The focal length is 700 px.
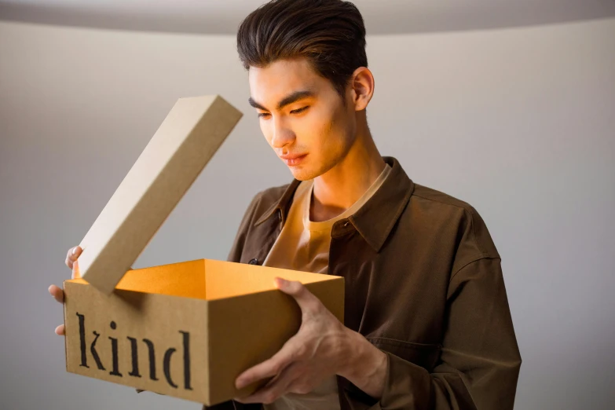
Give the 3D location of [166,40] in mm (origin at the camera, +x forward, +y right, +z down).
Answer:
(2322, -466, -545)

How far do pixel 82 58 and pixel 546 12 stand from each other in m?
1.43

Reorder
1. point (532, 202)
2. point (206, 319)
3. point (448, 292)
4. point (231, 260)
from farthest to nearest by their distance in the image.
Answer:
point (532, 202) > point (231, 260) > point (448, 292) > point (206, 319)

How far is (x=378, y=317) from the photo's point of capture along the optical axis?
3.84 feet

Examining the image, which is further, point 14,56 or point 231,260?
point 14,56

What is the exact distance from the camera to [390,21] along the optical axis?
2162 mm

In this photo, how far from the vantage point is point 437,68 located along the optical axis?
2.21m

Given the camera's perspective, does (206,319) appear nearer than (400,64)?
Yes

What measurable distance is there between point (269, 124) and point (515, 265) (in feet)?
4.07

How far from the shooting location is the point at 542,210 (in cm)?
213

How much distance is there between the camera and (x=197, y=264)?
3.93 ft

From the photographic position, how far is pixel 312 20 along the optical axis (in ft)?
3.85

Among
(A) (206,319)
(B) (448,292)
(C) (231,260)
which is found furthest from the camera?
(C) (231,260)

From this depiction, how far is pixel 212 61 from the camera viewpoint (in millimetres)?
2336

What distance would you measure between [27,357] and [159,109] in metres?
0.90

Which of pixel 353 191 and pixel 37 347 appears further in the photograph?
pixel 37 347

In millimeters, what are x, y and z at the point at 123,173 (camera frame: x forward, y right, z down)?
(2318, -608, -103)

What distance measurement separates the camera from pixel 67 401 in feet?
7.50

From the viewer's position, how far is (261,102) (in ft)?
3.79

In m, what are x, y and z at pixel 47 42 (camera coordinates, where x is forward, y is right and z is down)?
(2.21, -0.82, -0.51)

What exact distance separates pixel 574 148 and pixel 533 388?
29.0 inches

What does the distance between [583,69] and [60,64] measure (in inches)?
63.4

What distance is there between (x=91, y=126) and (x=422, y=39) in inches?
43.4
